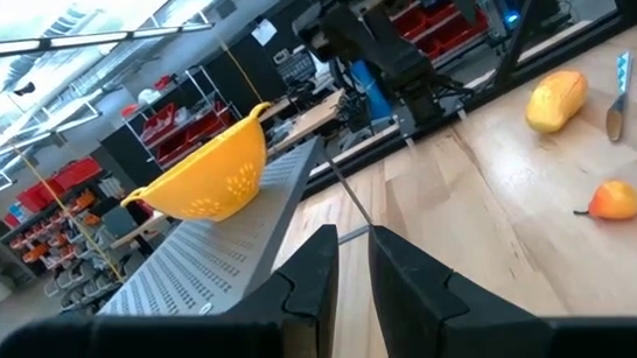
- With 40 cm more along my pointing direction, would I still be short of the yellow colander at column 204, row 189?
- no
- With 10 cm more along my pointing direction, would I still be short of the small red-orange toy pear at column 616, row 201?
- yes
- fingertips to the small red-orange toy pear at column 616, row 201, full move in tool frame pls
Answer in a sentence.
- The fingertips will meet the small red-orange toy pear at column 616, row 201 after a gripper-frame move of 0.226 m to the right, 0.063 m down and 0.180 m forward.
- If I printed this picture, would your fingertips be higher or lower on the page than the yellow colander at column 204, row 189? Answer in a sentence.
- In the picture, the fingertips appear lower than the yellow colander at column 204, row 189.
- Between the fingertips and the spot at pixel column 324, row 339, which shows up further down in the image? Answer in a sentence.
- In the image, the spot at pixel column 324, row 339 appears further down.
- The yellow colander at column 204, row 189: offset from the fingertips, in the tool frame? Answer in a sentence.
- Using the gripper's own axes, the move from the fingertips to the yellow colander at column 204, row 189 is 0.122 m to the left, 0.077 m down and 0.240 m forward.
